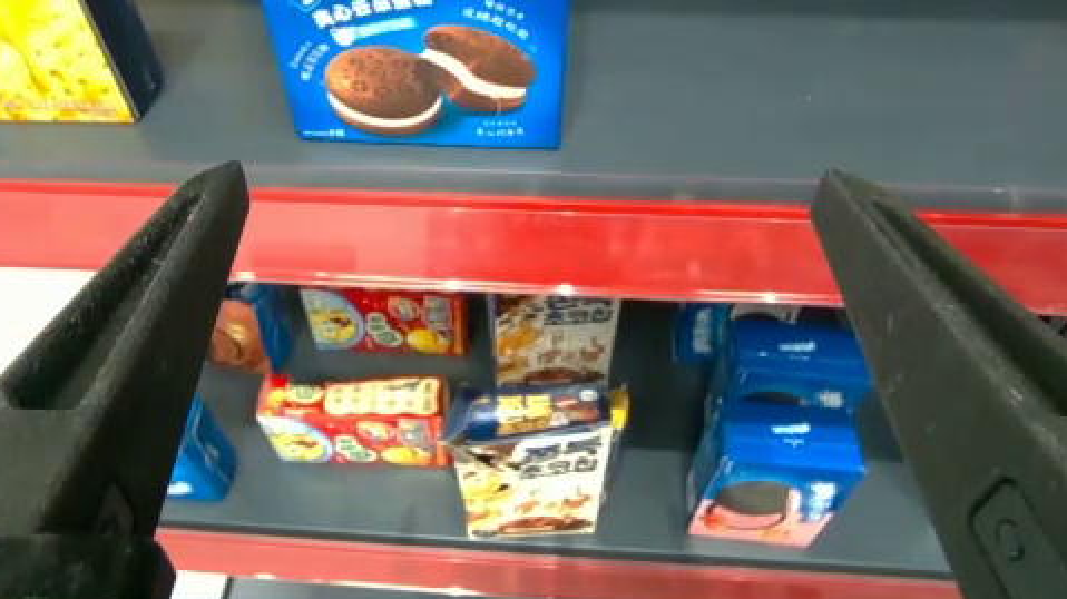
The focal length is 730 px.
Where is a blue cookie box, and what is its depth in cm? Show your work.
Pixel: (201, 475)
Endpoints: (195, 500), (217, 421)
Span in pixels = sqrt((217 - 195)**2 + (500 - 421)**2) = 82 px
True span ~ 6.3 cm
Distance from the camera = focal length * true span / span in pixels = 730 * 6.3 / 82 = 56.1 cm
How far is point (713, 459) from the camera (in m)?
0.52
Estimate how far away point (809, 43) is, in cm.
32.8
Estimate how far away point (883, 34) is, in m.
0.33
